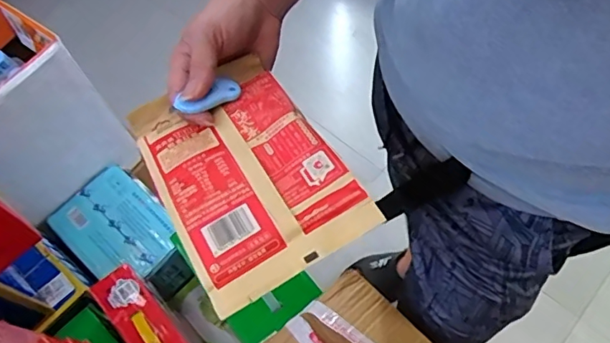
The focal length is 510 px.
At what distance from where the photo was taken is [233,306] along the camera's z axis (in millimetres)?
327

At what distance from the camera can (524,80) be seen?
278 millimetres

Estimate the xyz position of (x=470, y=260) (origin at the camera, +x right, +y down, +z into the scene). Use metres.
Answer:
(0.183, 0.098, 0.556)

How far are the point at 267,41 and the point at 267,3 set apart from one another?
0.032 meters

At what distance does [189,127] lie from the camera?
420mm

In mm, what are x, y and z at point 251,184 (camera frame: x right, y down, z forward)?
(-39, 9, 369)

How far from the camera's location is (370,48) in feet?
6.240

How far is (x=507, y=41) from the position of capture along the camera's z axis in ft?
0.892

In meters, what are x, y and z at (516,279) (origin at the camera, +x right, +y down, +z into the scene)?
(0.233, 0.119, 0.553)

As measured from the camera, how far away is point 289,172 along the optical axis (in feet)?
1.216

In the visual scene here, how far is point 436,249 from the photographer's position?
58.7 cm

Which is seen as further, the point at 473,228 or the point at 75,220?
the point at 75,220

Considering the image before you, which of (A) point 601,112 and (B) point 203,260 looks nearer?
(A) point 601,112

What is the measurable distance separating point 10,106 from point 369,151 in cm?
132.4

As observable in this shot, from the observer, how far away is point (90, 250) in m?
0.992

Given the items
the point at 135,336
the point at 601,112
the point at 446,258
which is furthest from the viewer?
the point at 135,336

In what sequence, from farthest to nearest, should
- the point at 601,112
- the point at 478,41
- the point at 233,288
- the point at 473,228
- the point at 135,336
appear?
the point at 135,336
the point at 473,228
the point at 233,288
the point at 478,41
the point at 601,112

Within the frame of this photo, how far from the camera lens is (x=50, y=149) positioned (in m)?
0.962

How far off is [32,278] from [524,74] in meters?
0.876

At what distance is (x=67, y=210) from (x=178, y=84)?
727mm

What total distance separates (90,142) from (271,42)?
0.710 meters

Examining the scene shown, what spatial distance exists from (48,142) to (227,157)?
70.1cm

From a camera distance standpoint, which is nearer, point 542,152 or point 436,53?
point 542,152
